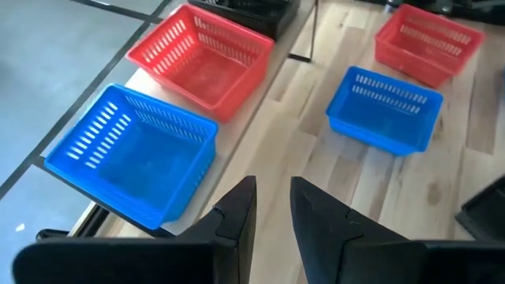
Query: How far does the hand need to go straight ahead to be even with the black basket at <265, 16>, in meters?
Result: 0.284 meters
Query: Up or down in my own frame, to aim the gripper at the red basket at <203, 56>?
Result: up
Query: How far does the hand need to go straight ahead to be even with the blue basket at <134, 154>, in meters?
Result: 0.198 meters
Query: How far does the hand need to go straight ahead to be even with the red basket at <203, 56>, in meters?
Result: 0.299 meters
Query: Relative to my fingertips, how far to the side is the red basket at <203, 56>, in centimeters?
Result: left by 8.5 centimeters
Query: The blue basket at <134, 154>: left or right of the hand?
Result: left
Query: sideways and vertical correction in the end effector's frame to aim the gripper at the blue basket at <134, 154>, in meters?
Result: left by 0.161 meters, down by 0.065 meters
